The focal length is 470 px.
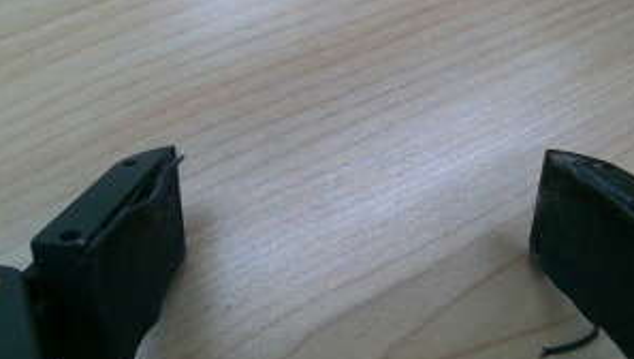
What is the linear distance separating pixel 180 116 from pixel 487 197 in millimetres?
80

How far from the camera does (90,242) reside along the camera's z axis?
61 millimetres

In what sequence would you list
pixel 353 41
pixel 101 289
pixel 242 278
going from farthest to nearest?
pixel 353 41 → pixel 242 278 → pixel 101 289

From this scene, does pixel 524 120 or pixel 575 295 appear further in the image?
pixel 524 120

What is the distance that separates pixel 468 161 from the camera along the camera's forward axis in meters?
0.12

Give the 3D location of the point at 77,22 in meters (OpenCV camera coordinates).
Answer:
(-0.069, -0.045, 0.132)

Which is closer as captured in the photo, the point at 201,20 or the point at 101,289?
the point at 101,289

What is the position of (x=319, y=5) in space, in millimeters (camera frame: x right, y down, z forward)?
(1, -52, 137)

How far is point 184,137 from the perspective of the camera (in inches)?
4.61

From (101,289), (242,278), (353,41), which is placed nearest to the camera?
(101,289)

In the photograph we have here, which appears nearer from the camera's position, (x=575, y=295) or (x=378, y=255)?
(x=575, y=295)

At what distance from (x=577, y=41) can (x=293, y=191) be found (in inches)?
3.73

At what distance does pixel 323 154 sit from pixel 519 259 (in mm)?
52

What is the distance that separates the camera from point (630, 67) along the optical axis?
0.428ft

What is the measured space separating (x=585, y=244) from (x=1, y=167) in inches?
5.03

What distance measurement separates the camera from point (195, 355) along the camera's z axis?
0.314 ft

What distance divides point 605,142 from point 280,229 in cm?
8.6

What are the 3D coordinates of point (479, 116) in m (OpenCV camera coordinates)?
(0.043, -0.017, 0.122)

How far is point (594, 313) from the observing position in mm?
77

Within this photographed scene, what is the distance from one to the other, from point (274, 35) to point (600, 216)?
3.72 inches

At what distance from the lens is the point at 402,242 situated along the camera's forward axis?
10.7 cm

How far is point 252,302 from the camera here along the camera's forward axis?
3.96 inches

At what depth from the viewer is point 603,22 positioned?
0.14m
